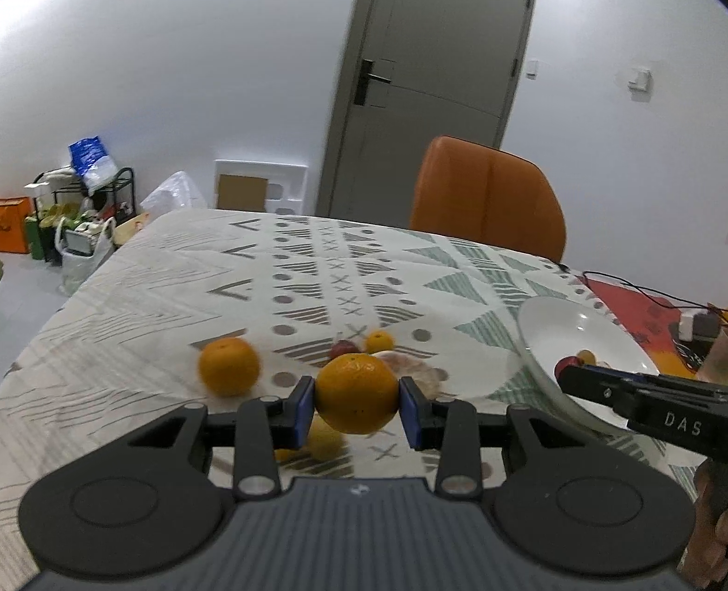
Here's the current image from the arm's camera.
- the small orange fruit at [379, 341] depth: 28.0 cm
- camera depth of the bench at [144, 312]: 26.6 cm
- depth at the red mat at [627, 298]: 58.3 cm
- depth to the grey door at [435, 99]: 150.8 cm
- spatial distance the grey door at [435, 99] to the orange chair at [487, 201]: 99.4 cm
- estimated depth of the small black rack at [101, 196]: 136.5 cm
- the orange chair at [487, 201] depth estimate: 84.1 cm
